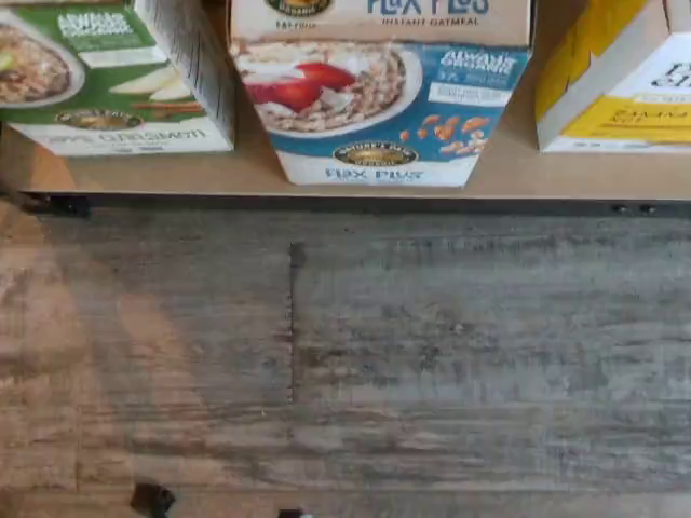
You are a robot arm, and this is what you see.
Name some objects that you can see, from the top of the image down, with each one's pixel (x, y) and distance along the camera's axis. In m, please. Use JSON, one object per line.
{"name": "green oatmeal box", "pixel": [83, 78], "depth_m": 0.327}
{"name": "yellow white box", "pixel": [620, 80], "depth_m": 0.318}
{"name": "blue oatmeal box", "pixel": [367, 92], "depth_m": 0.310}

